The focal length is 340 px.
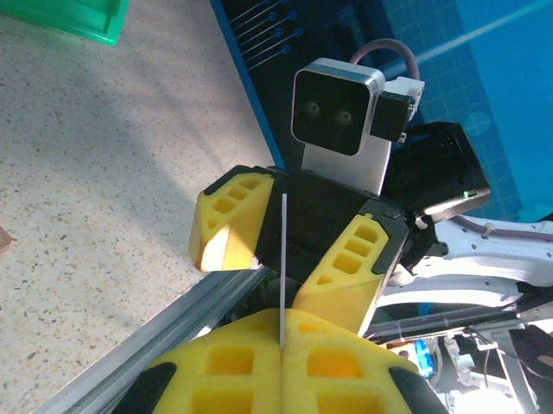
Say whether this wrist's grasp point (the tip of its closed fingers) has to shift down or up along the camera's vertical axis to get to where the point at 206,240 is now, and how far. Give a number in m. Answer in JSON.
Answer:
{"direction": "up", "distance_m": 0.019}

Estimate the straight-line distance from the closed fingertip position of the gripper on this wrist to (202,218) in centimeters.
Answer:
7.9

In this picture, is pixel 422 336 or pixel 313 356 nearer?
pixel 313 356

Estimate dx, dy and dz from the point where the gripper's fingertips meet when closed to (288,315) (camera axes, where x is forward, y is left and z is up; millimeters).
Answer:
(-9, -2, 7)

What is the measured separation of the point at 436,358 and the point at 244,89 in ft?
3.617

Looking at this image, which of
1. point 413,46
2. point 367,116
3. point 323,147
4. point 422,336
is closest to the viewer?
point 367,116

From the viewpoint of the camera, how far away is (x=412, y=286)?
40.5 centimetres

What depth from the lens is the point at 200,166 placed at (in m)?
0.456

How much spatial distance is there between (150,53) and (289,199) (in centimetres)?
34.8

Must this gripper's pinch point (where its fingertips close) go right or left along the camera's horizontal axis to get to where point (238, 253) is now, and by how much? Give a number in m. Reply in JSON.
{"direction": "left", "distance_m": 0.021}

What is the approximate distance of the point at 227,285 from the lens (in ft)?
1.415

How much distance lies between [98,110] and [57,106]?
0.142 ft

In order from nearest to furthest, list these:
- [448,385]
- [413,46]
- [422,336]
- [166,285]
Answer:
[166,285] < [413,46] < [422,336] < [448,385]

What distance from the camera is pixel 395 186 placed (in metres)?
0.245

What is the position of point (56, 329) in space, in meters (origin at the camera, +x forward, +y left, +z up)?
(0.235, 0.155, -0.087)

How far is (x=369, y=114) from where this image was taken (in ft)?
0.553

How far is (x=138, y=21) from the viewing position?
435mm

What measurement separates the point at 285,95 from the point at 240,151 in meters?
0.231

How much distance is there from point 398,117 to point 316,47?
1.969 ft

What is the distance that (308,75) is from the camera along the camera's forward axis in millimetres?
172

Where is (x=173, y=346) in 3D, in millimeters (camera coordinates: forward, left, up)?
(323, 100, -135)

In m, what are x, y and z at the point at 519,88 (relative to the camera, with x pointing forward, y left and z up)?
(0.583, -0.426, 0.207)

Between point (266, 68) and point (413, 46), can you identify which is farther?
point (266, 68)

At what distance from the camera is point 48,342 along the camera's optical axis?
22.8 centimetres

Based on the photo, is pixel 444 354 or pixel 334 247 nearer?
pixel 334 247

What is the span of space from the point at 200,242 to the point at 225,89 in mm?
509

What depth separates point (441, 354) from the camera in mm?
1161
